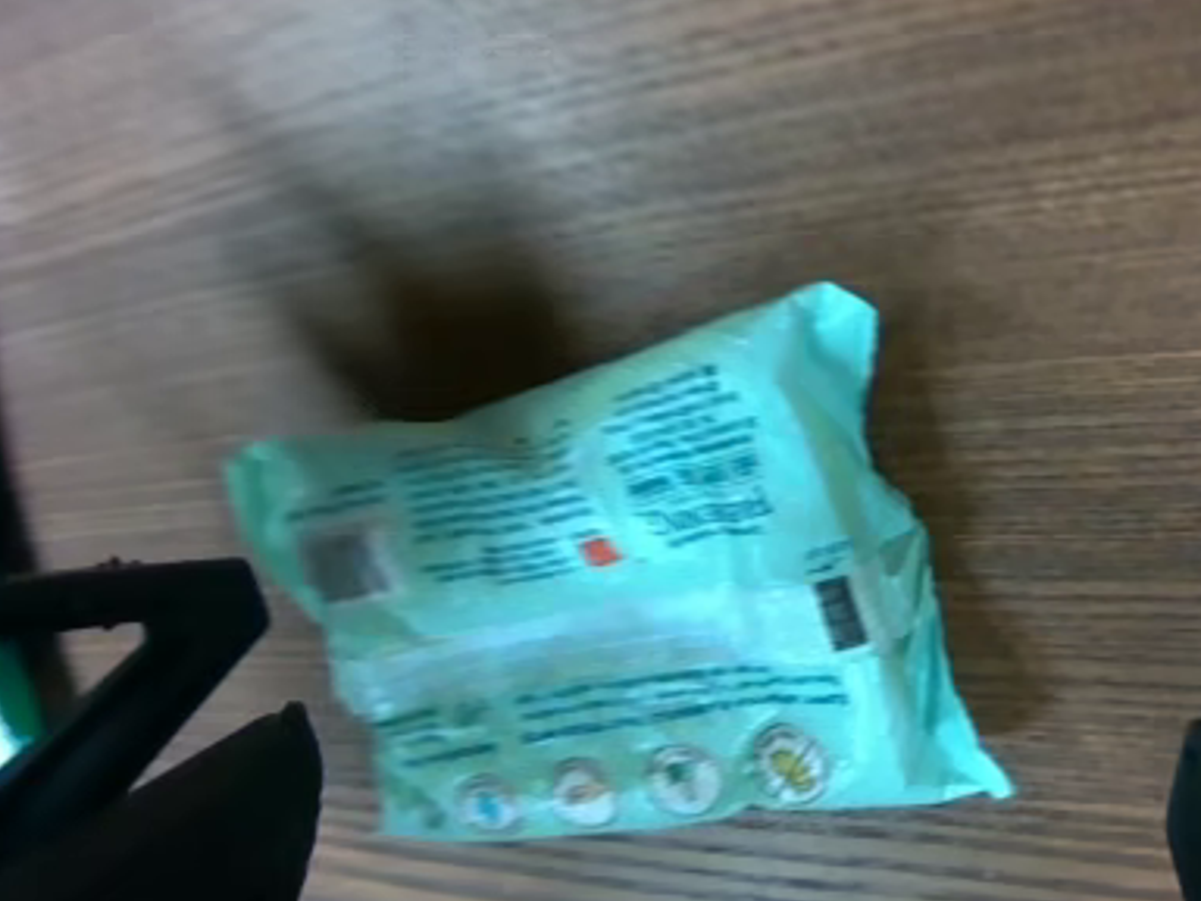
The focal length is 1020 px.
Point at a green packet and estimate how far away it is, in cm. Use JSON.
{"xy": [605, 570], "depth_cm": 15.7}
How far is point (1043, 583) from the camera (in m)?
0.154
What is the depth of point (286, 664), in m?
0.222
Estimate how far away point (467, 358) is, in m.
0.188
